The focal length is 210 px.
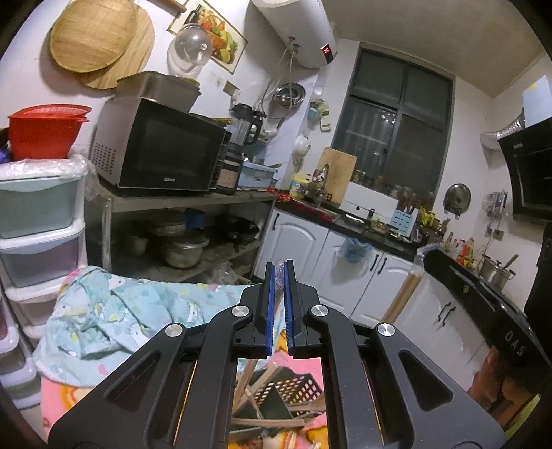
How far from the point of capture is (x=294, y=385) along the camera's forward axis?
0.923ft

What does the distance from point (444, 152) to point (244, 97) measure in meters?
1.85

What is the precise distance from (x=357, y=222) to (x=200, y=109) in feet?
4.64

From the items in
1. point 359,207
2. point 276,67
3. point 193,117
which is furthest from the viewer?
point 359,207

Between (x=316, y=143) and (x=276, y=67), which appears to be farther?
(x=316, y=143)

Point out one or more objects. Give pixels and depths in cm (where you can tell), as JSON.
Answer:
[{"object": "crumpled blue cloth", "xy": [114, 310], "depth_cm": 32.7}, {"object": "black mesh basket", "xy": [276, 397]}, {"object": "pink blanket", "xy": [55, 397]}]

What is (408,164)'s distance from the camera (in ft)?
5.58

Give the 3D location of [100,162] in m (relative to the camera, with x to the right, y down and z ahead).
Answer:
(-0.574, -0.187, 0.503)

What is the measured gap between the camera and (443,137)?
1.50 meters

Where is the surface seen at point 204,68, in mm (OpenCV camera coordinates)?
(-388, -821, 898)

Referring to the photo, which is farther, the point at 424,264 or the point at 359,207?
the point at 359,207

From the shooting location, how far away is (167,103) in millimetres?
503

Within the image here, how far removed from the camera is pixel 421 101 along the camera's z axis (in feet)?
5.12

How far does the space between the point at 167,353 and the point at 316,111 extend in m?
1.97

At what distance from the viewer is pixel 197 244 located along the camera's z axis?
86.1 centimetres

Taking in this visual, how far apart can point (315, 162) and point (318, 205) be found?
17.37 inches

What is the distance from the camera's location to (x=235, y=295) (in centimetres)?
60.9

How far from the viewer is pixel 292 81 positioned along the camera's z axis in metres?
1.58
